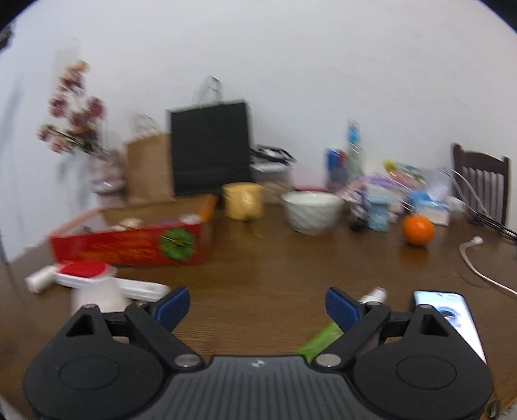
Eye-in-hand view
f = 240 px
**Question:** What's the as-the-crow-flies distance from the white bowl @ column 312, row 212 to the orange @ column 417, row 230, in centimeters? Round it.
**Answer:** approximately 20 centimeters

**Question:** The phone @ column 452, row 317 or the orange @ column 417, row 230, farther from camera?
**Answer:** the orange

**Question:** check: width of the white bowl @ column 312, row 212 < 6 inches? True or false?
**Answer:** true

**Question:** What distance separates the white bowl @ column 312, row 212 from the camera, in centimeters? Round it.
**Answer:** approximately 44 centimeters

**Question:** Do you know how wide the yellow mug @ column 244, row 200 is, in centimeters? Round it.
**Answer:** approximately 10 centimeters

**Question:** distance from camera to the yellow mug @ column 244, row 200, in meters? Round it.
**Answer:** approximately 0.55 meters

